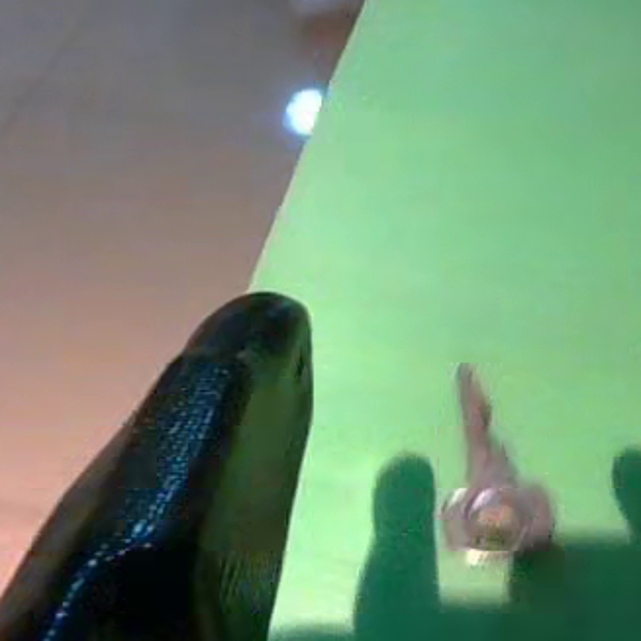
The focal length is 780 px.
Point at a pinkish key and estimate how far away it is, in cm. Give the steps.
Location: (498, 514)
Edges: (463, 365), (506, 556)
Size in the image = √((506 − 463)² + (556 − 365)²) = 196 px
Actual size ≈ 5.0 cm
Distance = focal length × actual size / size in the image = 780 × 5.0 / 196 = 19.9 cm
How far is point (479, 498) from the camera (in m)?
0.188
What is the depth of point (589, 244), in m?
0.236
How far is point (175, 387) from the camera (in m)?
0.073
